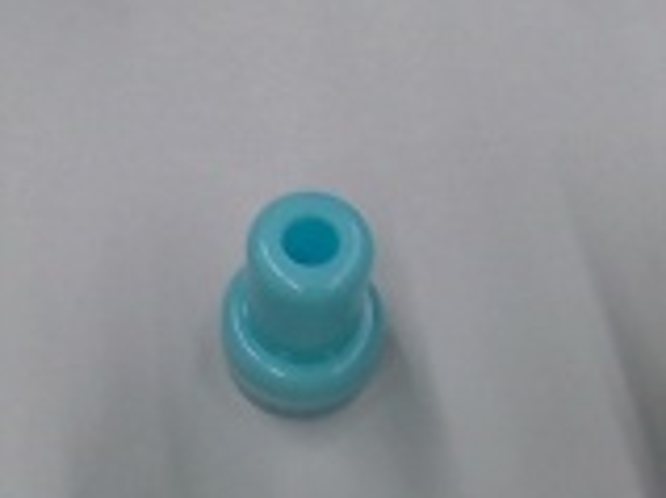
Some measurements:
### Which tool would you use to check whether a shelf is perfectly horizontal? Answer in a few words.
A spirit level

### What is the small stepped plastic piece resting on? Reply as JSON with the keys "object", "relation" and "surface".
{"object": "small stepped plastic piece", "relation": "on", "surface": "plain pale grey surface"}

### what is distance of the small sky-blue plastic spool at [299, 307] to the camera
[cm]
12.7

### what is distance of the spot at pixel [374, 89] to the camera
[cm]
18.9

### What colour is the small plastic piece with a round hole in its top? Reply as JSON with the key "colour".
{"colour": "light blue"}

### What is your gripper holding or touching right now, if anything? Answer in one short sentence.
No gripper fingers are in view, and nothing is seen being held or touched.

